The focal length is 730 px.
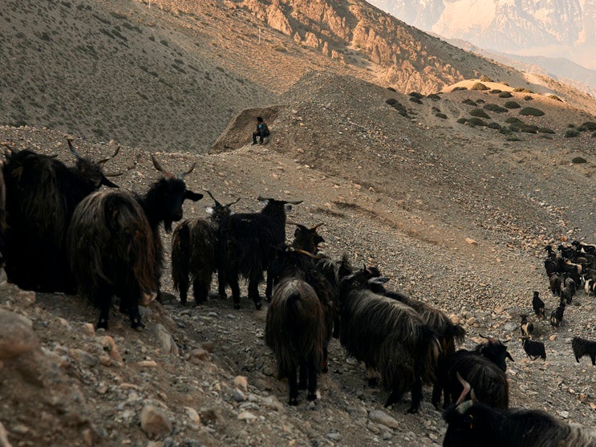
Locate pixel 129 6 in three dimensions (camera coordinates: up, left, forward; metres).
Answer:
(21.15, 16.10, 70.44)

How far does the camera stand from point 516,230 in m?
25.2

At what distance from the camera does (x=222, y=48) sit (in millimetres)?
72576

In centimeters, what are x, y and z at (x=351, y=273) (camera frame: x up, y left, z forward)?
(-75, -86, 1125)

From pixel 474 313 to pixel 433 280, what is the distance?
142cm

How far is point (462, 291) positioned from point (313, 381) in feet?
33.9

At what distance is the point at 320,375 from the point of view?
28.2 feet

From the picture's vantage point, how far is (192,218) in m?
10.3

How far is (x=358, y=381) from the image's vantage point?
9.48m

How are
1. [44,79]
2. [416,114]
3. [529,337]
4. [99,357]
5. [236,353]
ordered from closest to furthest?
[99,357]
[236,353]
[529,337]
[416,114]
[44,79]

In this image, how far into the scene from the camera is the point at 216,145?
2973cm

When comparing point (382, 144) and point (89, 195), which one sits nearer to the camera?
point (89, 195)

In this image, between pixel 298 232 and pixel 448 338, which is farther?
pixel 298 232

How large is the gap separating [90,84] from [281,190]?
105 ft

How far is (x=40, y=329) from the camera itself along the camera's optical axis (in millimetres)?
5557

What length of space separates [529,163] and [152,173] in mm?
19689

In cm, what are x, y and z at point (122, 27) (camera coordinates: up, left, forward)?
(1656, 1459, 6133)

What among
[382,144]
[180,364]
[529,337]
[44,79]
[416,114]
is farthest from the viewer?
[44,79]

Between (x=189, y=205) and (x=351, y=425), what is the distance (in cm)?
1033

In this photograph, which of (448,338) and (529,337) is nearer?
(448,338)

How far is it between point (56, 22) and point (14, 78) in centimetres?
1312

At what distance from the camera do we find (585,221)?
89.9ft

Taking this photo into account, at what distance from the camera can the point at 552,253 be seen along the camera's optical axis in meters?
21.8
